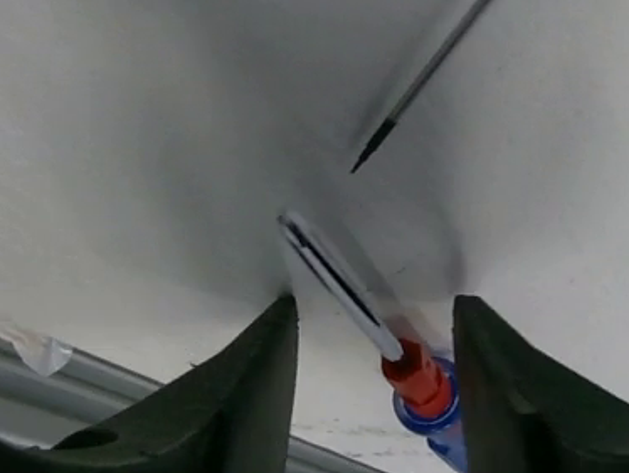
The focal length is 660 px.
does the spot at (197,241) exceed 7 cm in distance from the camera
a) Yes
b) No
a
